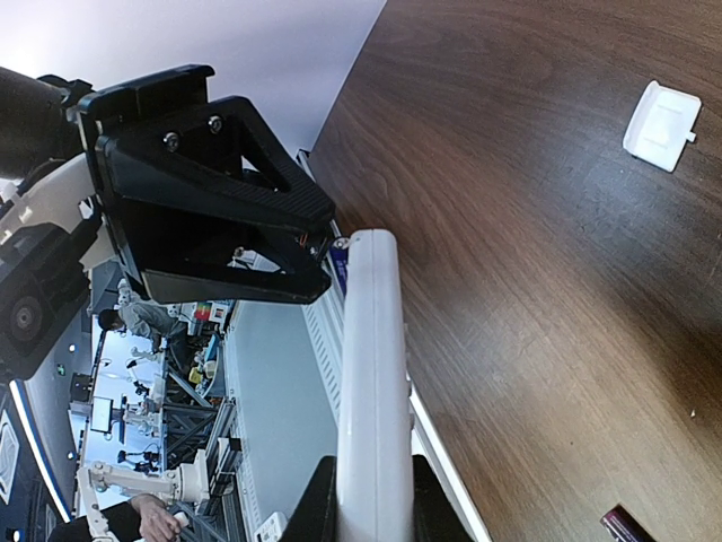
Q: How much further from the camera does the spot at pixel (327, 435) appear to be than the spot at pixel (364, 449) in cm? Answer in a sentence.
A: It's 34 centimeters deeper.
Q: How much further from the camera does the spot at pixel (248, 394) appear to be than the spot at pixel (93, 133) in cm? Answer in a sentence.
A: It's 60 centimeters deeper.
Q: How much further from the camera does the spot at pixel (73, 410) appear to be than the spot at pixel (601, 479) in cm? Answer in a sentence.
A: It's 251 centimeters deeper.
